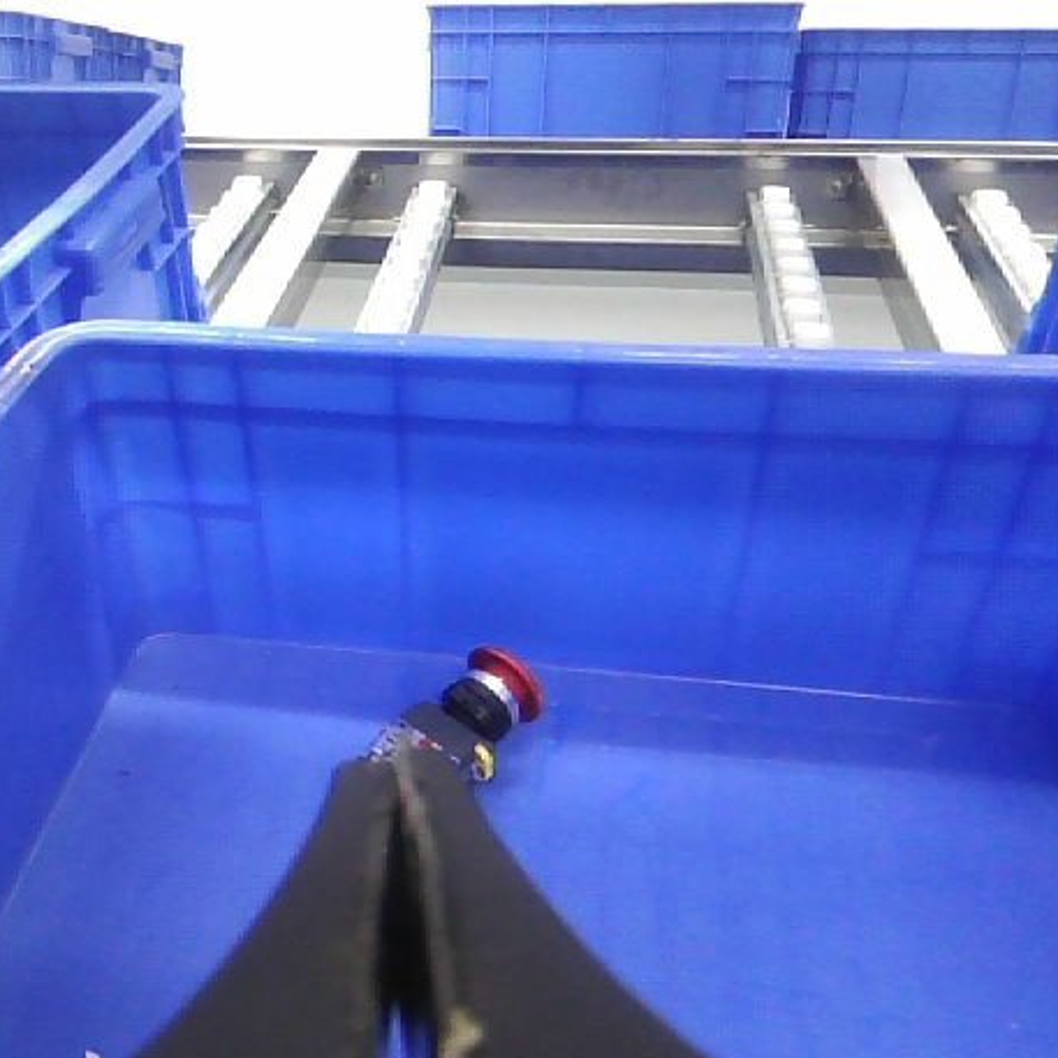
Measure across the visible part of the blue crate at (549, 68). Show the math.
True span ~ 41.7 cm
Edges: (434, 69), (792, 69)
Apparent span = 792 - 434 = 358 px
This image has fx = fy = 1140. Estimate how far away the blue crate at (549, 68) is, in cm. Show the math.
Distance from the camera = focal length * true span / apparent span = 1140 * 41.7 / 358 = 132.8 cm
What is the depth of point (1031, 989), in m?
0.38
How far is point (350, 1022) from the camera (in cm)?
7.0
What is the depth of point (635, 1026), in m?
0.07
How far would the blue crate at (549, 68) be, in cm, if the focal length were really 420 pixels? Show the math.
Distance from the camera = focal length * true span / apparent span = 420 * 41.7 / 358 = 48.9 cm
